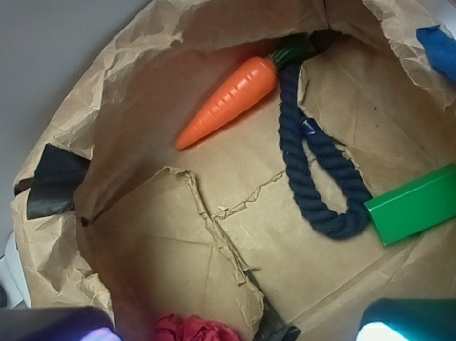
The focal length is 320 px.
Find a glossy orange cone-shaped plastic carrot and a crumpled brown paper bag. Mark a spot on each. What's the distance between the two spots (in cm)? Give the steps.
Glossy orange cone-shaped plastic carrot: at (228, 101), depth ≈ 24.1 cm
Crumpled brown paper bag: at (113, 157), depth ≈ 24.2 cm
Offset in the image plane ≈ 9.9 cm
Depth offset = 24.2 − 24.1 = 0.1 cm
Total distance = √(offset in the image plane² + depth offset²) = √(9.9² + 0.1²) = 9.9 cm
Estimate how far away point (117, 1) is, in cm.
17.0
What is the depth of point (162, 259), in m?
0.247
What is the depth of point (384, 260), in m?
0.221
